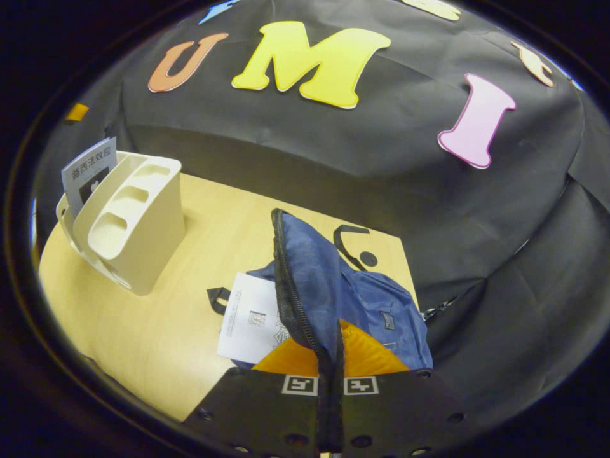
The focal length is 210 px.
Let me know the depth of the point at (262, 131).
A) 9.9 inches
B) 20.1 inches
B

Let me know the depth of the point at (337, 168).
A) 21.2 inches
B) 42.3 inches
A

Let me know the depth of the point at (387, 102).
A) 15.2 inches
B) 27.3 inches
A

Let me know the depth of the point at (304, 144).
A) 11.8 inches
B) 7.0 inches
C) 20.1 inches
C

